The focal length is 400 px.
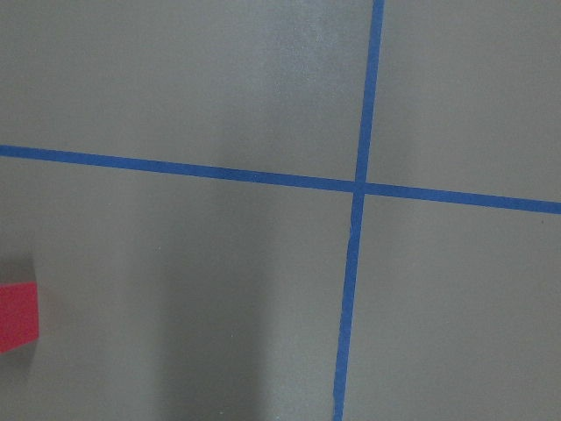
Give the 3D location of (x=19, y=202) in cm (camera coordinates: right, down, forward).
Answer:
(-23.7, -0.6, 36.6)

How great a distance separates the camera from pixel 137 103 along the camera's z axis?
369mm

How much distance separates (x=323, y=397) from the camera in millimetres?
355

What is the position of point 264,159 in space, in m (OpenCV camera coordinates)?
(-0.015, -0.045, 0.365)

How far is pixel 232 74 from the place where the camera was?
14.52 inches

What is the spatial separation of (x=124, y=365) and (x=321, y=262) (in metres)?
0.197

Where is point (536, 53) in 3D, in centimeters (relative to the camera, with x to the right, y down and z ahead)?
(23.2, -14.1, 36.5)

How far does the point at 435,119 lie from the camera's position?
0.364 metres

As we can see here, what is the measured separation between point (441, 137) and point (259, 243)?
18.9cm

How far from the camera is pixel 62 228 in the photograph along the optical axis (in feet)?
1.196

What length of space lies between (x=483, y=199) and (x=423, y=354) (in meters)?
0.147

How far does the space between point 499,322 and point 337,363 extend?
0.482 ft

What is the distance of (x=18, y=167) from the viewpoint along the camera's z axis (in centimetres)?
36.8

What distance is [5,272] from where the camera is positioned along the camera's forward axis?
0.363 meters

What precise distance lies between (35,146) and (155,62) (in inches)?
5.28

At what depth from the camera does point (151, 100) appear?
36.9 centimetres

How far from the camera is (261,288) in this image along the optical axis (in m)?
0.360
